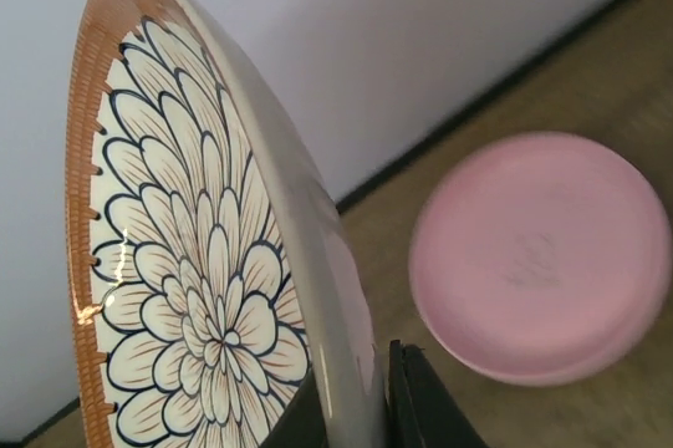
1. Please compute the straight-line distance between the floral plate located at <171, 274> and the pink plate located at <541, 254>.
30.0 centimetres.
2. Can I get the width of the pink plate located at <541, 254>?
20.2 centimetres.
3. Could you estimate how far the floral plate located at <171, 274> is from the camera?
18.4 centimetres.
